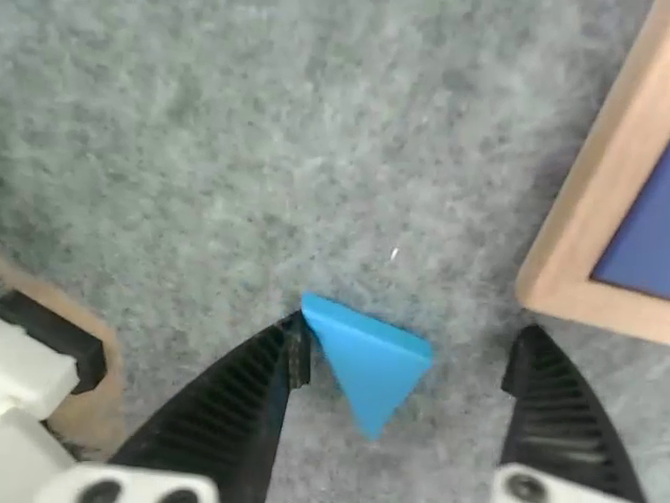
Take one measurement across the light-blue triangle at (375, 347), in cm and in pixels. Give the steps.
Actual span ≈ 2.1 cm
Edge pixels: (332, 370), (407, 332)
Span in pixels = √((407 − 332)² + (370 − 332)²) = 84 px
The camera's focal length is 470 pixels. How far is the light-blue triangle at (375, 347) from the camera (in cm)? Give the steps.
Depth = focal length × actual span ÷ span in pixels = 470 × 2.1 ÷ 84 = 11.8 cm
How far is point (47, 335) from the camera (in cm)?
12.7
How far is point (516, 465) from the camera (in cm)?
7.5
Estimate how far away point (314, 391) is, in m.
0.130
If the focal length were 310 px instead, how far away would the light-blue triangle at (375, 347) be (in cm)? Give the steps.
Depth = focal length × actual span ÷ span in pixels = 310 × 2.1 ÷ 84 = 7.8 cm
